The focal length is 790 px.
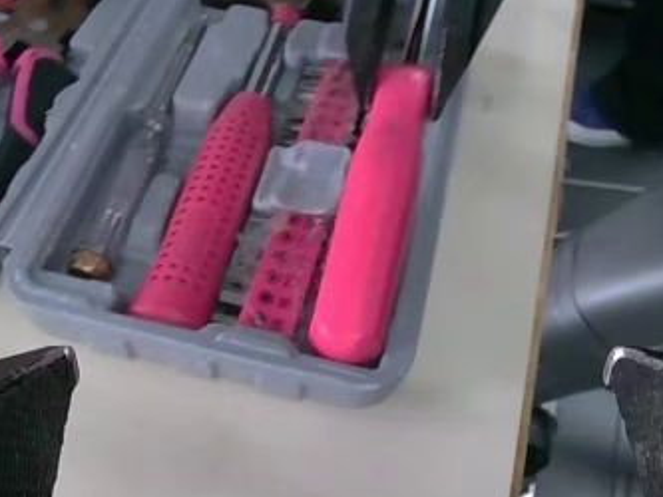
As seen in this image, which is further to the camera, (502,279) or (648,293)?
(648,293)

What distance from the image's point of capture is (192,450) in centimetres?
20.3

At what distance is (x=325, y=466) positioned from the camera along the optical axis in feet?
0.67

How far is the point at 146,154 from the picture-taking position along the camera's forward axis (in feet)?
0.85

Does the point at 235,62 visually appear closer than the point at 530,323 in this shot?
No

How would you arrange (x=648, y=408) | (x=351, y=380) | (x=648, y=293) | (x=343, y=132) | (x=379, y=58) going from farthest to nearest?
(x=648, y=293) > (x=343, y=132) > (x=379, y=58) > (x=351, y=380) > (x=648, y=408)

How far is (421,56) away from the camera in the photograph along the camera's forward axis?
235mm

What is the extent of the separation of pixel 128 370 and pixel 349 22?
0.377ft

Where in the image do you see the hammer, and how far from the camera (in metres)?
[212, 205], 0.243 metres

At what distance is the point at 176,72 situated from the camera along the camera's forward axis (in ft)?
0.94

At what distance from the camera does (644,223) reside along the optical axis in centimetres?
45.3

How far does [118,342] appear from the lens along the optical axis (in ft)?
0.70

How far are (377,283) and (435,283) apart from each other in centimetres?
3.7

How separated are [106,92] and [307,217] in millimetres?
84

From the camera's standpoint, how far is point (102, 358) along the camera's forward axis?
0.22m

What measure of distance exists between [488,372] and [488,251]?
0.05 m

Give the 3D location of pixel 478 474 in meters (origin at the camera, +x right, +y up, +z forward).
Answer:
(0.039, -0.060, 0.209)

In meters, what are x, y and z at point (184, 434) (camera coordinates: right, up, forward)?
(-0.040, -0.050, 0.206)
